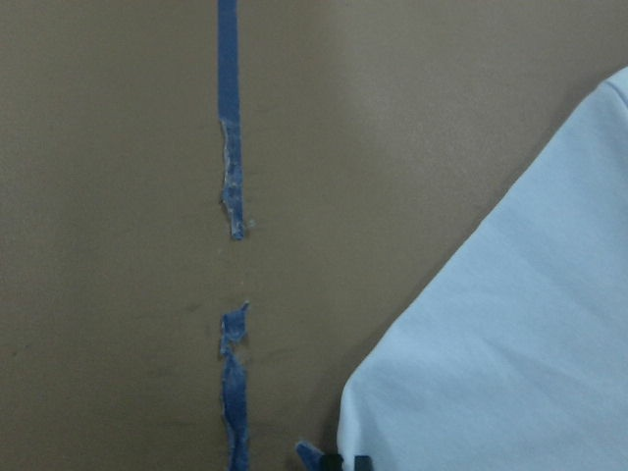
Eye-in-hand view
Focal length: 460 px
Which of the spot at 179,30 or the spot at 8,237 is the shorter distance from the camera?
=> the spot at 8,237
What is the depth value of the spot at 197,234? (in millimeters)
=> 191 millimeters
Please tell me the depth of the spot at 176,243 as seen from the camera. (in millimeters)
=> 189 millimeters
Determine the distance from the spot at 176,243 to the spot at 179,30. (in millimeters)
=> 118 millimeters
